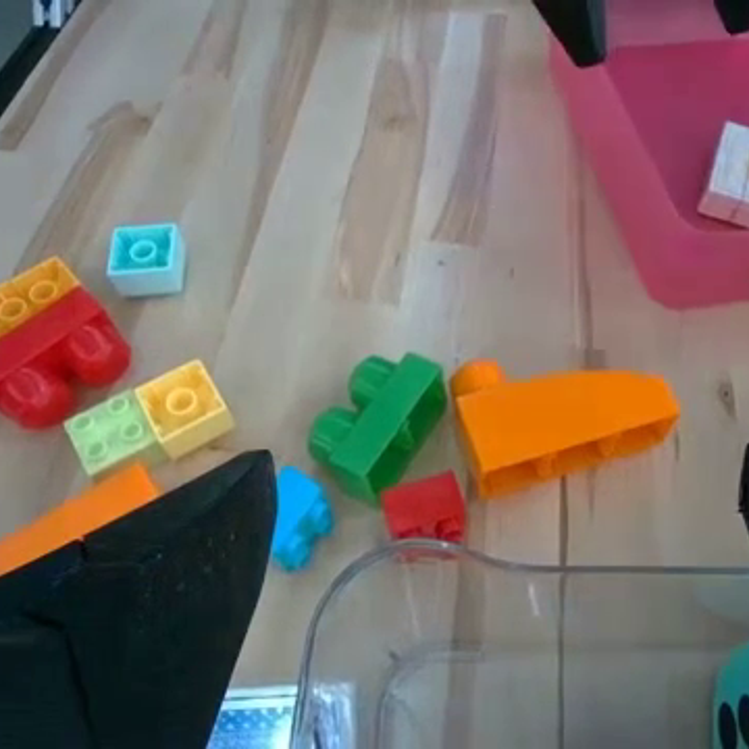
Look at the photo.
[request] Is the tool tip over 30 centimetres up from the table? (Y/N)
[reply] N
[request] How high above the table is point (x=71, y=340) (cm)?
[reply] 2.5 centimetres
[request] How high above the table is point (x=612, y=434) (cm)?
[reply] 2.9 centimetres
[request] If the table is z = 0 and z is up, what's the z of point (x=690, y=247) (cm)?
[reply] 5.0 centimetres
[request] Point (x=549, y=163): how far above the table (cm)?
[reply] 0.0 centimetres
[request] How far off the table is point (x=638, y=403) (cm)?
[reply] 2.9 centimetres
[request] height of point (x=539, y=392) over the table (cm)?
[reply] 2.9 centimetres
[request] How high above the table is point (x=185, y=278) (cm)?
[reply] 0.0 centimetres
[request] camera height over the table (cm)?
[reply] 29.1 centimetres
